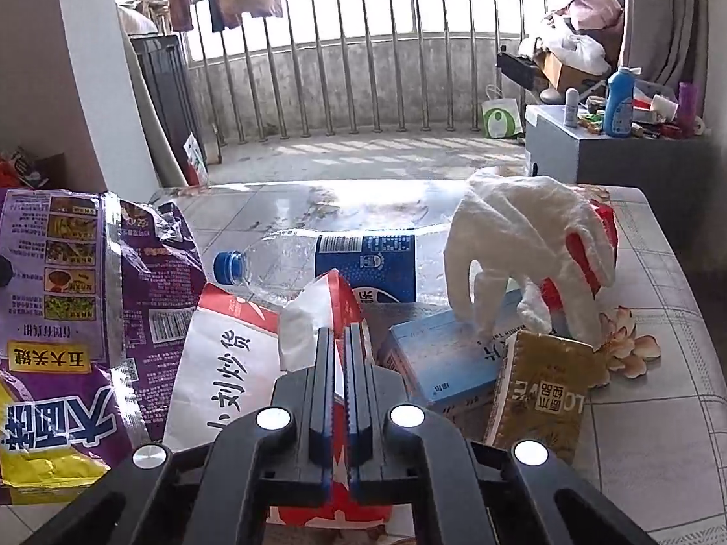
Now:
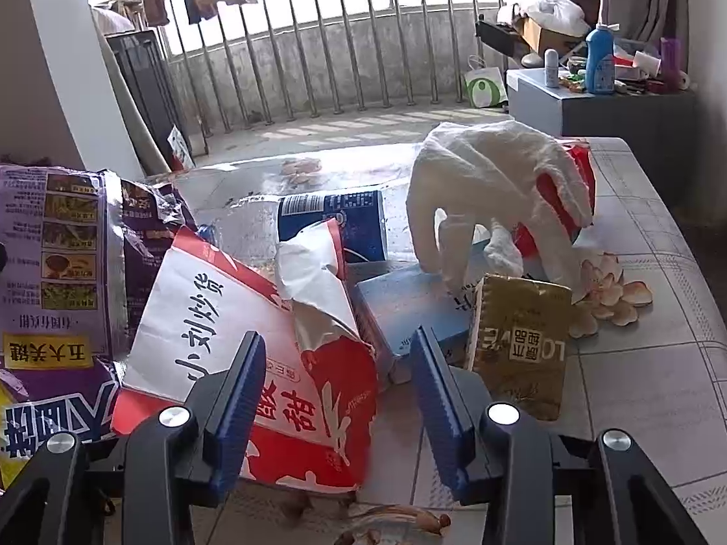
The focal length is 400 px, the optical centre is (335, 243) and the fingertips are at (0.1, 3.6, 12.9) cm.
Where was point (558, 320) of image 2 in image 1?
[580, 376]
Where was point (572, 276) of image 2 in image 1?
[593, 334]
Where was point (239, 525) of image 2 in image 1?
out of view
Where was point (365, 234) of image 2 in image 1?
[400, 278]
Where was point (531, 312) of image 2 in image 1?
[557, 368]
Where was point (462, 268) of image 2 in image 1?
[493, 320]
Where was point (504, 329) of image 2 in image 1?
[533, 382]
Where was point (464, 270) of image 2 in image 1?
[494, 321]
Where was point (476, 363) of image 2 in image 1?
[505, 413]
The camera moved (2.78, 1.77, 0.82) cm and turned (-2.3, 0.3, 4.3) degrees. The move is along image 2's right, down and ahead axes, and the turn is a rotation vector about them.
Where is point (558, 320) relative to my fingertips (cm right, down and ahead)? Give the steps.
Same point in image 1: (580, 376)
Lens distortion: too large to triangulate
Depth by eye ≈ 18.7 cm
Right of the camera ≈ 12.0 cm
Down from the camera ≈ 4.1 cm
From the fingertips = (right, down, depth) - fingertips = (12.0, 4.1, 18.7) - (0.1, 3.6, 12.9) = (11.9, 0.5, 5.8) cm
If I closed now, would that point be between the fingertips? no
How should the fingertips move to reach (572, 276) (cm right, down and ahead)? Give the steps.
Same point in image 1: (593, 334)
Lens distortion: too large to triangulate
Depth by eye ≈ 21.9 cm
Right of the camera ≈ 14.9 cm
Down from the camera ≈ 2.1 cm
From the fingertips = (right, down, depth) - fingertips = (14.9, 2.1, 21.9) - (0.1, 3.6, 12.9) = (14.8, -1.5, 9.0) cm
If I closed now, would that point be between the fingertips? no
